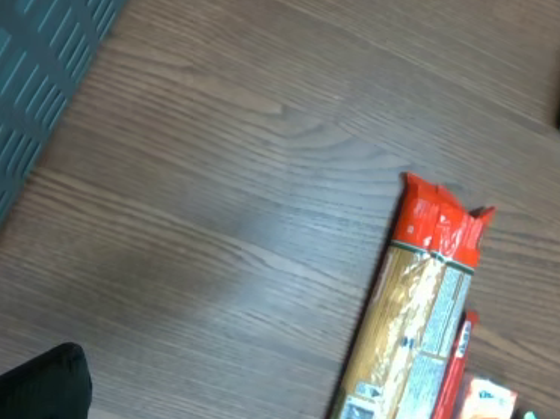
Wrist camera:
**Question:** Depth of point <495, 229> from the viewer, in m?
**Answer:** 0.458

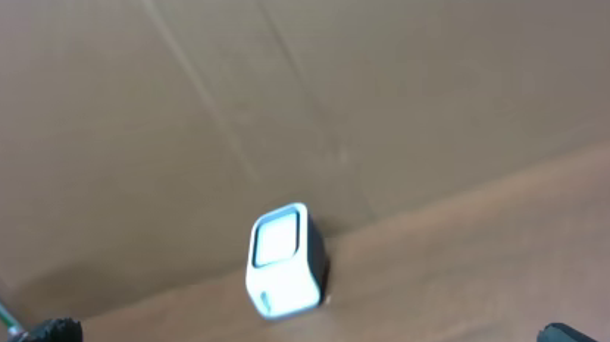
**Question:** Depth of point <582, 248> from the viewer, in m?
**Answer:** 0.450

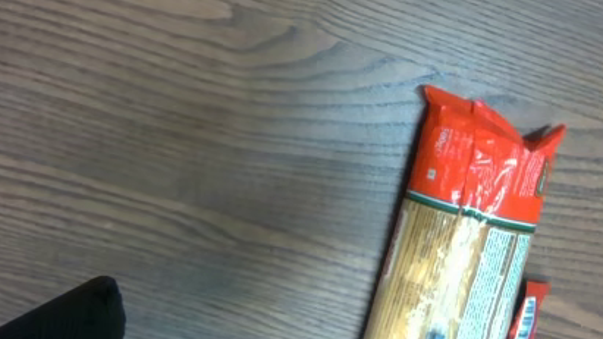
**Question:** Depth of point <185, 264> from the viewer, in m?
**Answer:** 0.304

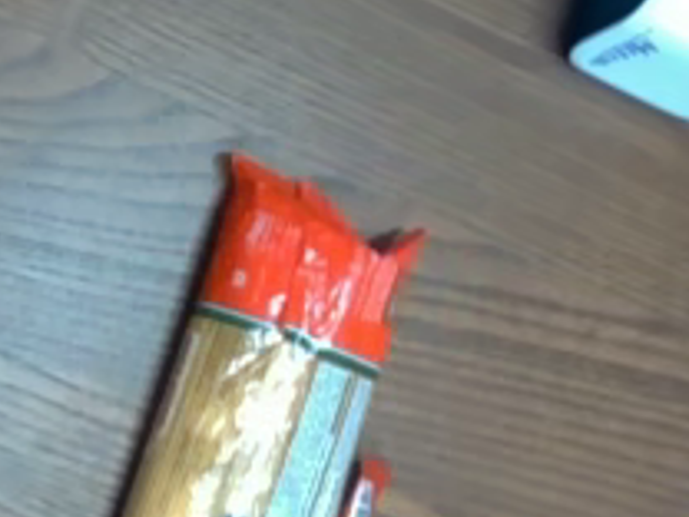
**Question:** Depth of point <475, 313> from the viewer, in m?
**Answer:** 0.515

